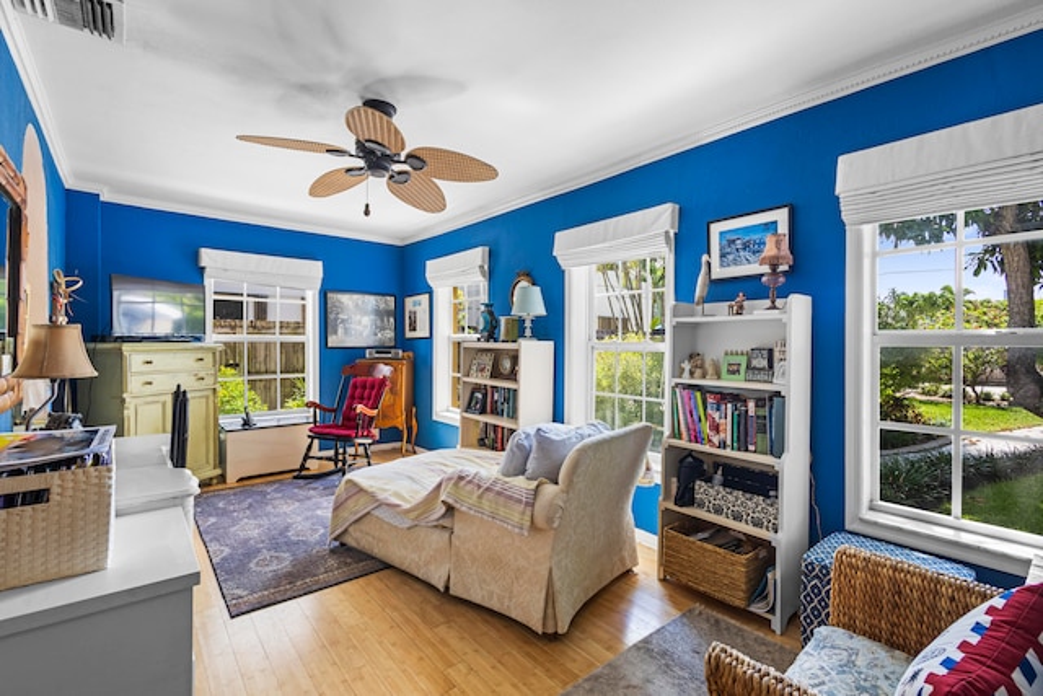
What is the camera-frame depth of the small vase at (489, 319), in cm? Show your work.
Opposite edges: (490, 302), (488, 341)
Real span across the line of sight ≈ 33.4 cm
Span in the image = √((490 - 488)² + (341 - 302)²) = 39 px
Focal length ≈ 510 px
Distance = focal length × real span / span in the image = 510 × 33.4 / 39 = 436.8 cm
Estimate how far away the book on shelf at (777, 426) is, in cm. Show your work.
Opposite edges: (776, 395), (776, 457)
Real span across the line of sight ≈ 29.5 cm
Span in the image = 457 - 395 = 62 px
Distance = focal length × real span / span in the image = 510 × 29.5 / 62 = 242.7 cm
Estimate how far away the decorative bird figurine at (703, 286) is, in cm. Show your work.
Opposite edges: (708, 254), (697, 309)
Real span across the line of sight ≈ 30.8 cm
Span in the image = √((708 - 697)² + (309 - 254)²) = 56 px
Distance = focal length × real span / span in the image = 510 × 30.8 / 56 = 280.5 cm
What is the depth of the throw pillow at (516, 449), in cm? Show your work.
Opposite edges: (524, 428), (510, 477)
Real span across the line of sight ≈ 25.0 cm
Span in the image = √((524 - 510)² + (477 - 428)²) = 51 px
Distance = focal length × real span / span in the image = 510 × 25.0 / 51 = 250.0 cm
